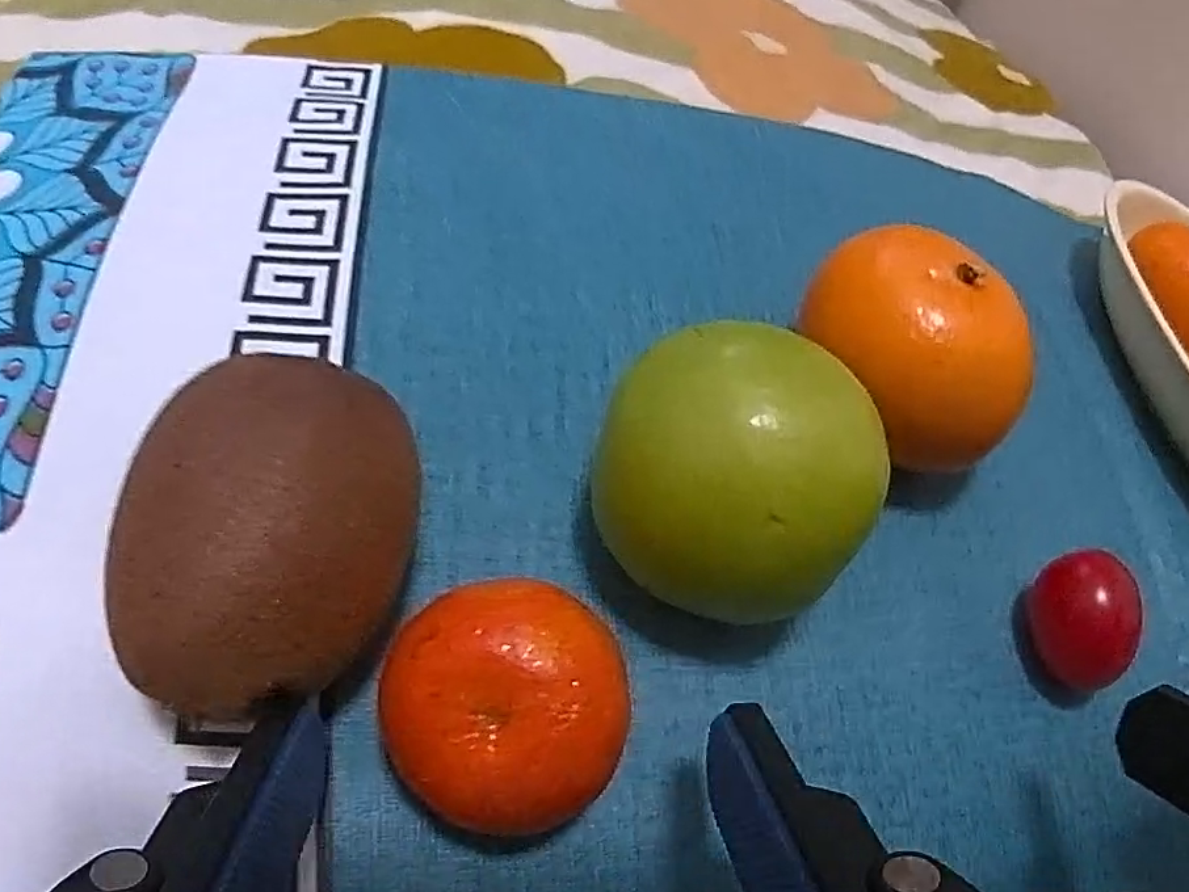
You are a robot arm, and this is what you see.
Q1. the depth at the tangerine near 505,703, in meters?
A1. 0.109 m

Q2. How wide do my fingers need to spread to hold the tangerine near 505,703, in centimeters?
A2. 3.7 cm

